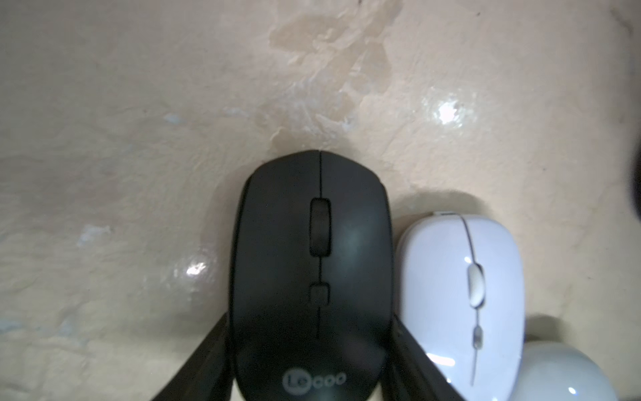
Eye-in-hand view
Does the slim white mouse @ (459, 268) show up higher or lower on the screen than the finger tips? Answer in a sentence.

In the frame, the slim white mouse @ (459, 268) appears higher than the finger tips.

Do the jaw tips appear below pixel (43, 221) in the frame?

Yes.

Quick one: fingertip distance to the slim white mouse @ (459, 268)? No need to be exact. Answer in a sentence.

That's about 6 cm.

